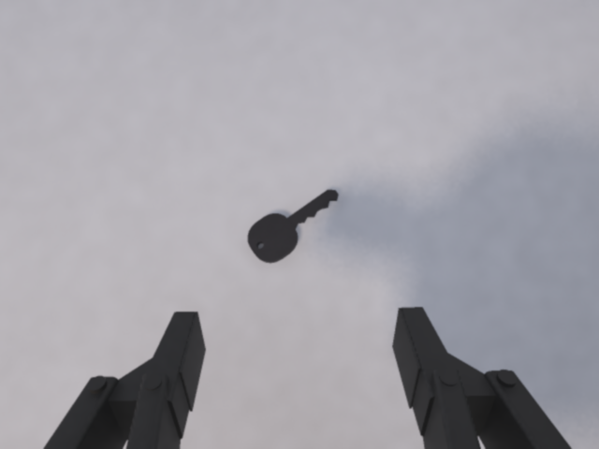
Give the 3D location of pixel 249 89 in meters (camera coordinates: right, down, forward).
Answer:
(-0.034, -0.091, 0.265)

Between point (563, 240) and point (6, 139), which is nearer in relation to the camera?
point (563, 240)

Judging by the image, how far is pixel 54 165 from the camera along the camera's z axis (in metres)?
0.275

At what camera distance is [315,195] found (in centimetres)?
22.5

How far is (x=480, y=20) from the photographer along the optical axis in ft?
0.816

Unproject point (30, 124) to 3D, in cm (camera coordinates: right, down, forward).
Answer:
(-20.6, -7.6, 29.6)

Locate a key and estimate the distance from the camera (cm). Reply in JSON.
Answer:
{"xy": [284, 229], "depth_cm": 21.8}

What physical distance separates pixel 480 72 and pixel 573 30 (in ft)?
0.184

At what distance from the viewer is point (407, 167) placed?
0.221m

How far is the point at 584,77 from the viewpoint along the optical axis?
0.723 feet

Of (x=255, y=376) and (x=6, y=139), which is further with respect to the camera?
(x=6, y=139)

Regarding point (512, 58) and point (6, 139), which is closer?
point (512, 58)

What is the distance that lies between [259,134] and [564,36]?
0.606 feet

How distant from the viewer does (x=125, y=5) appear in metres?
0.328

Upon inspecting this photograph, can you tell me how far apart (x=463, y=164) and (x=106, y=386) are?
0.193 metres

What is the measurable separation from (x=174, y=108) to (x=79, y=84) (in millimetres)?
94

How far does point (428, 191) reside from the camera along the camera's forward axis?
0.699 feet

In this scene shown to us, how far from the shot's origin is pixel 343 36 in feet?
0.874
